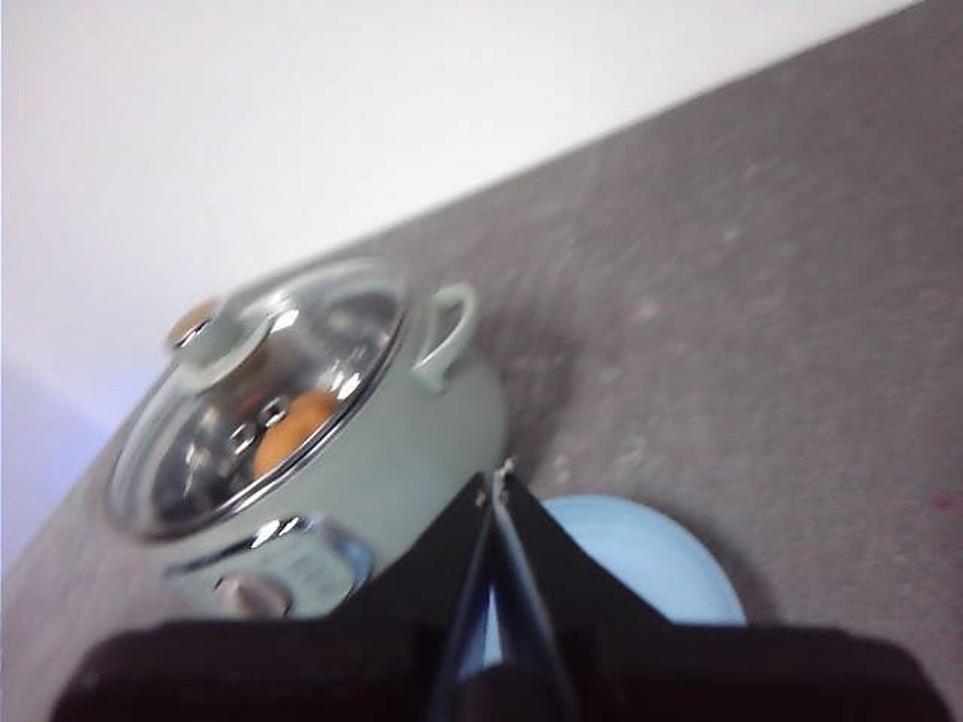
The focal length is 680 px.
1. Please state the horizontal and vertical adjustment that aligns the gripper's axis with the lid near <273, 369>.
left by 0.164 meters / down by 0.118 meters
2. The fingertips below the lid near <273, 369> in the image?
yes
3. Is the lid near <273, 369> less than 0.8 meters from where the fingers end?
yes
